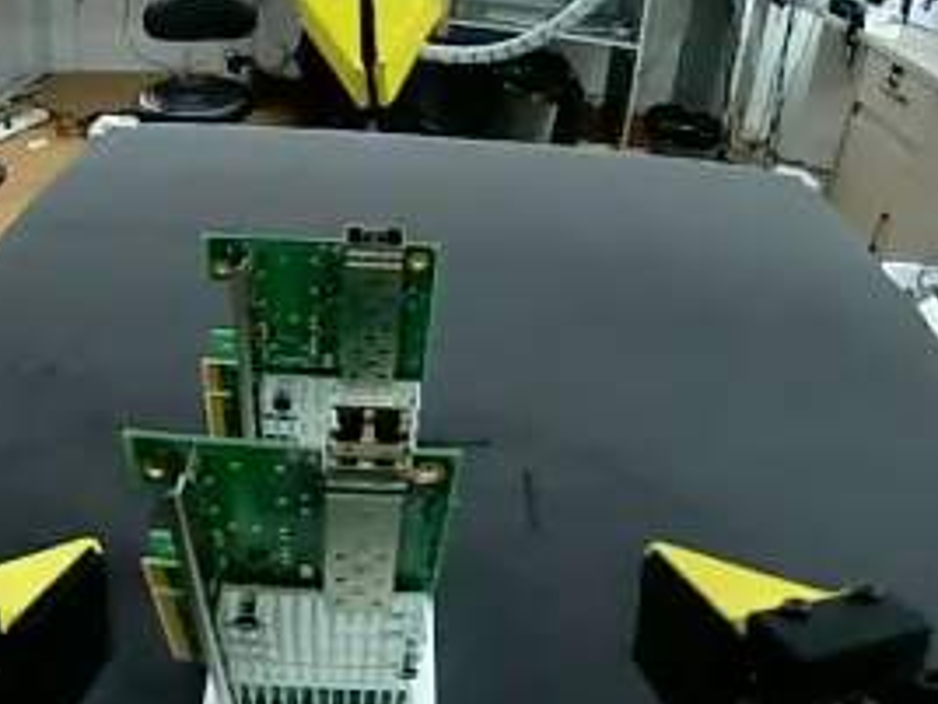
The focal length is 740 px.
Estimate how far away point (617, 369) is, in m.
0.391
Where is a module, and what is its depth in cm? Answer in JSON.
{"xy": [292, 565], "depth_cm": 15.3}
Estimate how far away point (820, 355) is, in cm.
40.7
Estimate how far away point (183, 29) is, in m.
1.888
